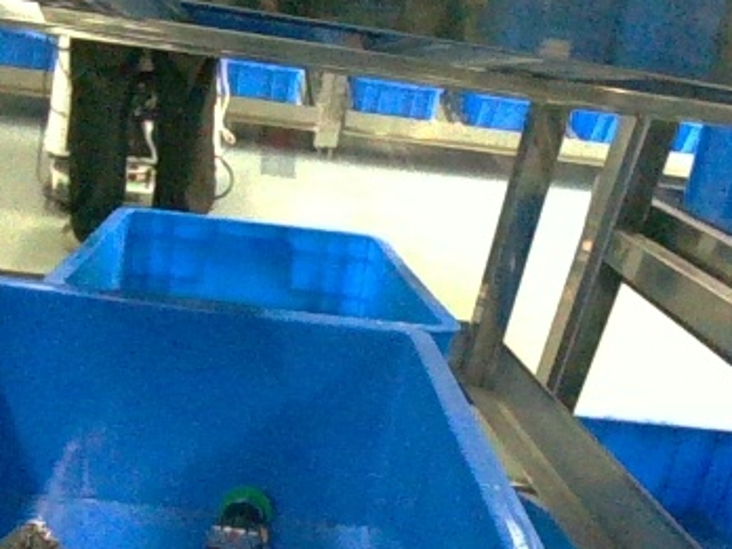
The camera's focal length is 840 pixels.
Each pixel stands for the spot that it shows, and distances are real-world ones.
| line length point (x=89, y=514) to point (x=91, y=468) | 0.036 metres |
| sensor-to-green button at (x=238, y=535) distance | 0.564 metres |
| point (x=179, y=276) range from camera | 1.050 metres |
| depth gap point (x=623, y=278) vs point (x=89, y=514) | 0.388 metres |
